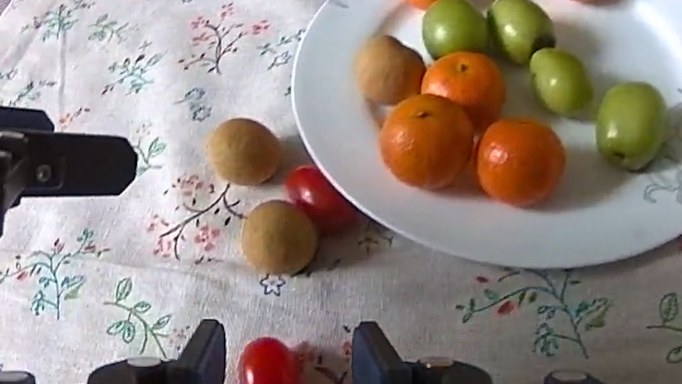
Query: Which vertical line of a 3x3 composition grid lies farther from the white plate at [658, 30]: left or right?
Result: Left.
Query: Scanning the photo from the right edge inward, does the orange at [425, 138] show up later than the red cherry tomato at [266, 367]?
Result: No.
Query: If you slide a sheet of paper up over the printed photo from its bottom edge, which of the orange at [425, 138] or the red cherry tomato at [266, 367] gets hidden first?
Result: The red cherry tomato.
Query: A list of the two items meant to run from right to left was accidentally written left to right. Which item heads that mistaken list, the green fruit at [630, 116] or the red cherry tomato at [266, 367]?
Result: The red cherry tomato.
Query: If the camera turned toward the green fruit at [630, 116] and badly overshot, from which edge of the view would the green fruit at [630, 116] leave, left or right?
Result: Left.
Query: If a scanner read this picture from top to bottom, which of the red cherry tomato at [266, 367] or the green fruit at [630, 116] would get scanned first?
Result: The green fruit.
